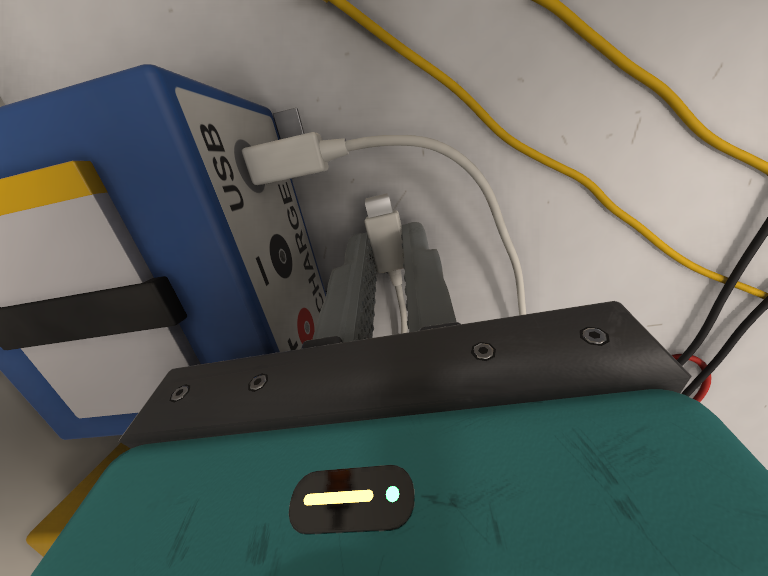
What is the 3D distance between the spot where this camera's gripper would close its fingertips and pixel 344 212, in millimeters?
30

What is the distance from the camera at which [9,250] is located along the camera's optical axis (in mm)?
90

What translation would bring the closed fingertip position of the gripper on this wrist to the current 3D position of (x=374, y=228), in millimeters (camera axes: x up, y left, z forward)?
(7, 7, -10)

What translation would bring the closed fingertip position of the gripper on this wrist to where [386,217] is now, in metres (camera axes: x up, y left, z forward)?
(0.011, 0.001, -0.012)

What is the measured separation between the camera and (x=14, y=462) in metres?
0.134

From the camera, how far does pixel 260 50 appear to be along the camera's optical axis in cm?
12.8

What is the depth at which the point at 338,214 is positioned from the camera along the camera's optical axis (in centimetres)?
15.5

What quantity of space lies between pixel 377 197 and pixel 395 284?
4.5 cm

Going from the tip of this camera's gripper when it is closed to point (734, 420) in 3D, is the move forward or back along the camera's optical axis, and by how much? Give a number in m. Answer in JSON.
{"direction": "forward", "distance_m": 0.040}

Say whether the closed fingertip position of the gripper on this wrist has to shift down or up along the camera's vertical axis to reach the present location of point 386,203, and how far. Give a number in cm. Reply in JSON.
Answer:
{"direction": "up", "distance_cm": 1.8}

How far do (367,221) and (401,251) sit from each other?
0.022m

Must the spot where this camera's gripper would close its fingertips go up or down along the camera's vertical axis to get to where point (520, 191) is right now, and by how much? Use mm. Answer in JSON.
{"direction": "up", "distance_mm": 26}

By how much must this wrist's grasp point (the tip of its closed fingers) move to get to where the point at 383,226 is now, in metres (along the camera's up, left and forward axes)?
(0.007, 0.003, -0.010)

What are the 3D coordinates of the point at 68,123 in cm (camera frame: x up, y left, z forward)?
(4.5, 8.6, 7.8)

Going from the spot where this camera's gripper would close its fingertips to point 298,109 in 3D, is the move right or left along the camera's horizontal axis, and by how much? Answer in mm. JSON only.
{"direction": "left", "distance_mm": 43}

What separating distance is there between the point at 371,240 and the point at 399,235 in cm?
1.4

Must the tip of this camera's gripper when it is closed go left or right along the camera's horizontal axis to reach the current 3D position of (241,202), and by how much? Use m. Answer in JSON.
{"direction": "left", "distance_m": 0.052}

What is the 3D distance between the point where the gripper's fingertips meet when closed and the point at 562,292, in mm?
103

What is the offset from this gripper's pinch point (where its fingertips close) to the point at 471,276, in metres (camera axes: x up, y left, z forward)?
(-0.016, -0.047, 0.013)

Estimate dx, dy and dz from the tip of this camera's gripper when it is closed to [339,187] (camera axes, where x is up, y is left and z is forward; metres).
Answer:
(0.029, 0.025, -0.002)
